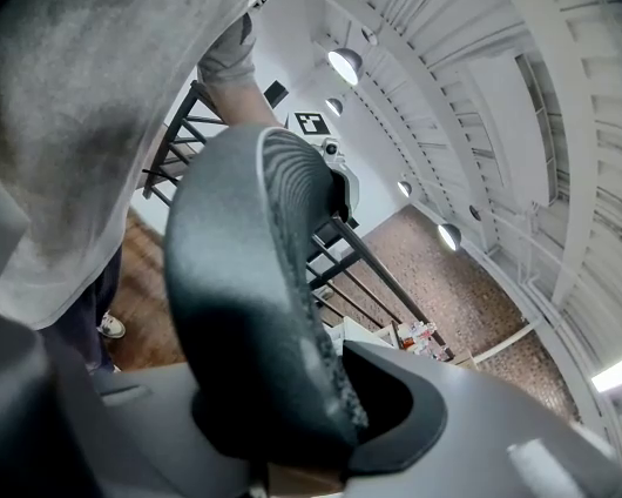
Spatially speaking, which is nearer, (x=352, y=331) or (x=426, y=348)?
(x=352, y=331)

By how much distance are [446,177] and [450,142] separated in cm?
174.4

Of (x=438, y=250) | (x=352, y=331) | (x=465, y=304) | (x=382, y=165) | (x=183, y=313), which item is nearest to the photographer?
(x=183, y=313)

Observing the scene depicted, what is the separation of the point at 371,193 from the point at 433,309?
171.31 inches

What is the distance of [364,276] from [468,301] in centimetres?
312.3

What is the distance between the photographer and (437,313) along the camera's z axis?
293.9cm

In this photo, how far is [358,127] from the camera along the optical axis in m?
4.777

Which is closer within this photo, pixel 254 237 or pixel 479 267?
pixel 254 237

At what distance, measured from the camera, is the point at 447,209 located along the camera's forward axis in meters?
4.281

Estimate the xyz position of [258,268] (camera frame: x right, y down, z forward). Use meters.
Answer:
(-0.025, 0.009, 0.084)

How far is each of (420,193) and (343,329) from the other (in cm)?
650.9

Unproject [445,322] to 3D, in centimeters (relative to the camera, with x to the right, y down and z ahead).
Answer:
(253.6, 137.4, 267.8)

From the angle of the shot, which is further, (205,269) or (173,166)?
(173,166)

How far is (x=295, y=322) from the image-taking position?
0.270 ft

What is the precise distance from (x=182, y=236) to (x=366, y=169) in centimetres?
632.2

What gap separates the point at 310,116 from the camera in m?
0.275

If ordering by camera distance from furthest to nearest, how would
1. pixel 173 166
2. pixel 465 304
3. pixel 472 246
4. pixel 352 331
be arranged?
pixel 472 246
pixel 465 304
pixel 173 166
pixel 352 331

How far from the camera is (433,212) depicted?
4.813 meters

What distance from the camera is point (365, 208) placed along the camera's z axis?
6.307m

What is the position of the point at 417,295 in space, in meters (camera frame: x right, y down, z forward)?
(2.410, 1.042, 3.555)

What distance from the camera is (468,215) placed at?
326.3cm

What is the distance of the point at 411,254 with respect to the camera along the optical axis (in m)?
4.481
